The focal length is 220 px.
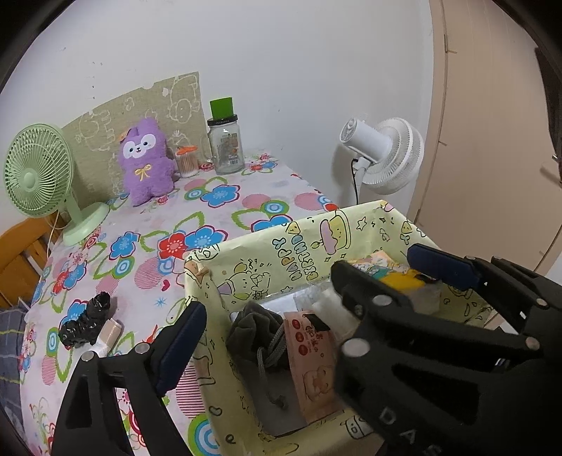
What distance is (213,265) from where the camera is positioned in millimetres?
164

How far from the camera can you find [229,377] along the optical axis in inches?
4.50

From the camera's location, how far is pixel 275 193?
0.41m

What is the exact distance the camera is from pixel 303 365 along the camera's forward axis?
14.2 centimetres

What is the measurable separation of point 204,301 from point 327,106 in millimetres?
728

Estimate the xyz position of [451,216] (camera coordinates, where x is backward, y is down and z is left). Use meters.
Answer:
(-0.853, -0.147, -0.861)

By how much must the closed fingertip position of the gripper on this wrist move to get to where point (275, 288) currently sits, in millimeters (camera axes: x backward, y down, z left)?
(-72, 7, 7)

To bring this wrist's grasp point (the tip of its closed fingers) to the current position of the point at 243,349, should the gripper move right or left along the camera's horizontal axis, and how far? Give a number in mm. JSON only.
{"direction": "left", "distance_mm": 29}

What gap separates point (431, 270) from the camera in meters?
0.11

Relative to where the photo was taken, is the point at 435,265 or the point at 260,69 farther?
the point at 260,69

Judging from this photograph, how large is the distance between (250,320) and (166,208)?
1.179ft

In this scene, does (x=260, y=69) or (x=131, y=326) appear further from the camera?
(x=260, y=69)

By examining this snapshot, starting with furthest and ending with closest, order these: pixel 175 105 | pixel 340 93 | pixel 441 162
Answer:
pixel 441 162 > pixel 340 93 > pixel 175 105

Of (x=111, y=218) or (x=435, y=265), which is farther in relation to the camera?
(x=111, y=218)

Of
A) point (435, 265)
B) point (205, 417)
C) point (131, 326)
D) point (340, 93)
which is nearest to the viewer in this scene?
point (435, 265)

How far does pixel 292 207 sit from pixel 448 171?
951mm

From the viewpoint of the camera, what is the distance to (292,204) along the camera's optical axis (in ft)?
1.24

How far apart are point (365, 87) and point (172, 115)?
0.67 m

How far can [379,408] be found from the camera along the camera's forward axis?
1.51 inches

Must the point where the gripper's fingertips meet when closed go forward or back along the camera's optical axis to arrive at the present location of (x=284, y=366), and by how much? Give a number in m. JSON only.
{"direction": "forward", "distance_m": 0.023}

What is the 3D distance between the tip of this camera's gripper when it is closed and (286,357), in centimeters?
5.5

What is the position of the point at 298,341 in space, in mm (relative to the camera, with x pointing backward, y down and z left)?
(-152, 73, -11)

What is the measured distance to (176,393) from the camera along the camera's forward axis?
0.510 ft

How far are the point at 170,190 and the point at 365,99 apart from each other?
2.446ft

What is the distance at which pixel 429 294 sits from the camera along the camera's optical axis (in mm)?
107

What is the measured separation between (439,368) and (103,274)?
41.9 cm

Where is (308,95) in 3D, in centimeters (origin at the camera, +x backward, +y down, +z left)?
(-57.1, -48.0, -8.1)
